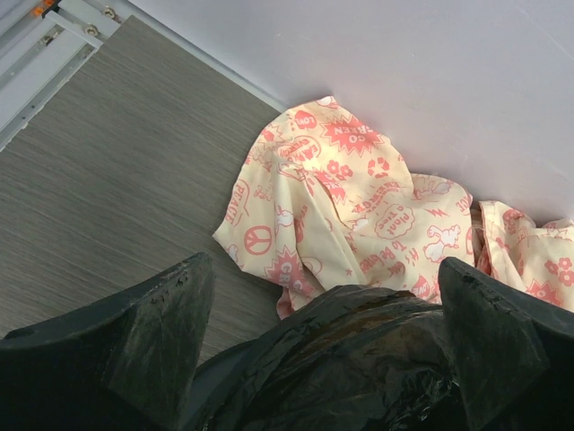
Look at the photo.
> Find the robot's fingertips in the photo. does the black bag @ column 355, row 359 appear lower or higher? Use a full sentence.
The black bag @ column 355, row 359 is lower in the photo.
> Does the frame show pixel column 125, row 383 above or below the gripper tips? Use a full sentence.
In the frame, pixel column 125, row 383 is below the gripper tips.
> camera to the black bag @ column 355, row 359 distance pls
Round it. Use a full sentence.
The scene depth at the black bag @ column 355, row 359 is 0.14 m.
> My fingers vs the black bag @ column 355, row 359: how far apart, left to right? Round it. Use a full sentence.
The lateral shift required before the jaws line up with the black bag @ column 355, row 359 is 0.01 m to the right.
